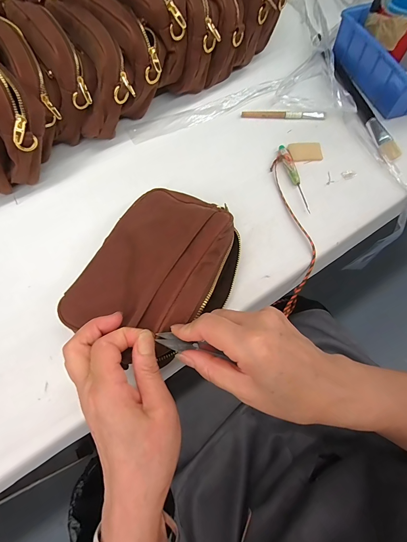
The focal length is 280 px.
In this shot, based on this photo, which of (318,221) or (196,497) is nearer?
(318,221)

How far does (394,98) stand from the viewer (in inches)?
16.06

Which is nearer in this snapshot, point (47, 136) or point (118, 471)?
point (118, 471)

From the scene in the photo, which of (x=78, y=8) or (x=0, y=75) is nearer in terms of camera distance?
(x=0, y=75)

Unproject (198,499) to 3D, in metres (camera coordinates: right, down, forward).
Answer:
(-0.006, 0.318, 0.391)

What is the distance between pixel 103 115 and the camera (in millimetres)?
384

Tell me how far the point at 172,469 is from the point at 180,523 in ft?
0.93

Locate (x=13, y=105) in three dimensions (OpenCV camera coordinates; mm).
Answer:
(-211, -183, 312)

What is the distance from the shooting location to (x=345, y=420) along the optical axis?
20.1cm

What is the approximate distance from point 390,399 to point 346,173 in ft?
0.97

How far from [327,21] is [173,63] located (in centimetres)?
36.6

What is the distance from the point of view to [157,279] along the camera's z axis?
265mm

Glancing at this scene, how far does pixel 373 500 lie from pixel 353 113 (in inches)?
18.97

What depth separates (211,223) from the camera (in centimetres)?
29.1

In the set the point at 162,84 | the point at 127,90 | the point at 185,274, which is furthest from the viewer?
the point at 162,84

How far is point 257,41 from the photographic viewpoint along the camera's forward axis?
46.1 cm

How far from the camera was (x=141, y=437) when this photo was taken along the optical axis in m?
0.19

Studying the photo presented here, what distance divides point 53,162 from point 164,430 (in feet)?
1.32

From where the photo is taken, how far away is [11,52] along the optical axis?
1.087 feet

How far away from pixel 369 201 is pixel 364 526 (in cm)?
34.6

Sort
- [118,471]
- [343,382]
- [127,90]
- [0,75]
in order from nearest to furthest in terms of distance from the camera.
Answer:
[118,471]
[343,382]
[0,75]
[127,90]

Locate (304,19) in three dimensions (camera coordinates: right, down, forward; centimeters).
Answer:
(19.7, -49.0, 54.8)

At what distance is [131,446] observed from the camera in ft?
0.61
